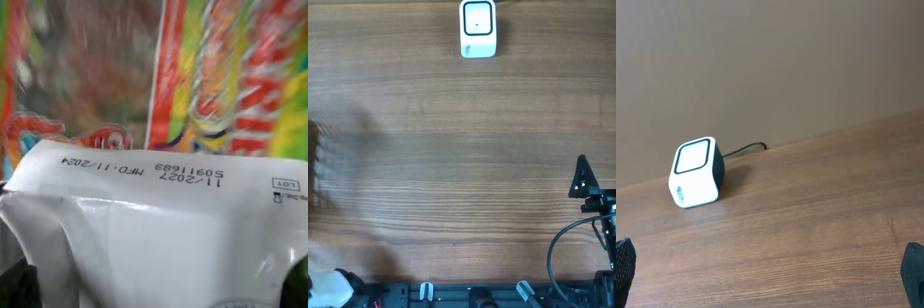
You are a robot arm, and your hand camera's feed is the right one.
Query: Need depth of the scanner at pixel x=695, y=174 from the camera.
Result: 50.0cm
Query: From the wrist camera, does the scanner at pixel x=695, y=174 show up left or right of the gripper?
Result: left
